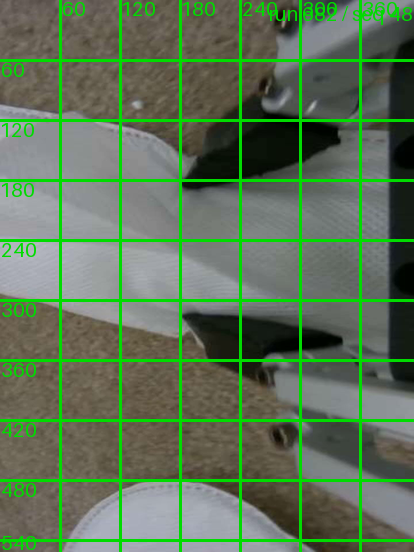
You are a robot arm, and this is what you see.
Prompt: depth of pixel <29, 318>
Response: I'd estimate 19.2cm.

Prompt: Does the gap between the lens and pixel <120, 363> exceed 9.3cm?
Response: Yes.

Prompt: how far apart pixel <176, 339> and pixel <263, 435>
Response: About 6.2cm, straight-line.

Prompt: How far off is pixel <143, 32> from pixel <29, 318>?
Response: Somewhere around 18.4cm.

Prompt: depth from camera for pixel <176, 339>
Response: About 16.2cm from the camera.

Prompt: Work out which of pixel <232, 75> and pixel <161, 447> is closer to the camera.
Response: Pixel <232, 75>, I think.

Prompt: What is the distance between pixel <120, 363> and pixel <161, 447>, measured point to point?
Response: My estimate is 5.4cm.

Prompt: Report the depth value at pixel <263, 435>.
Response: It's 14.8cm away.

